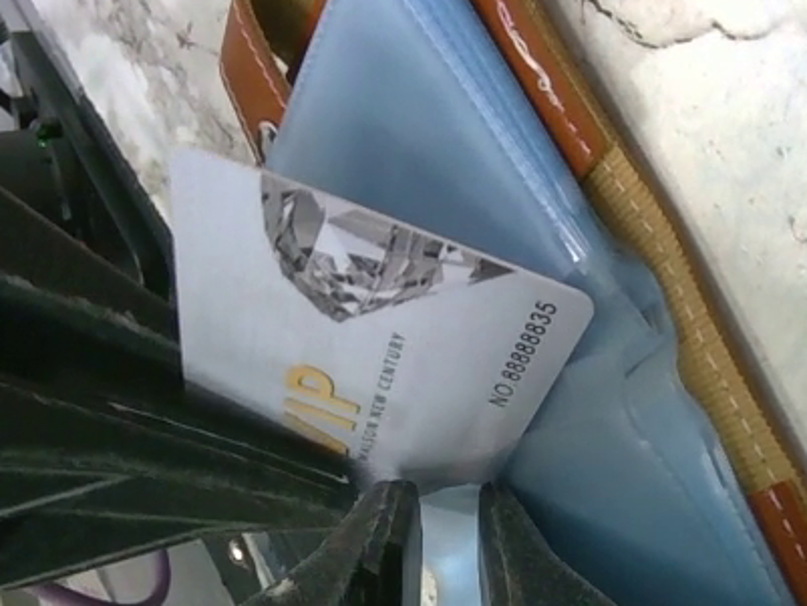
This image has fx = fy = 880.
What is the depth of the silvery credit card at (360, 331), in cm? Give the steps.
True span ≈ 5.4 cm
Edge pixels: (176, 243), (532, 414)
Span in the image = √((532 − 176)² + (414 − 243)²) = 395 px
Distance = focal length × true span ÷ span in the image = 880 × 5.4 ÷ 395 = 12.0 cm
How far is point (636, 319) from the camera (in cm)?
10.5
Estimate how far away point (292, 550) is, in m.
0.27
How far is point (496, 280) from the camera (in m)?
0.11
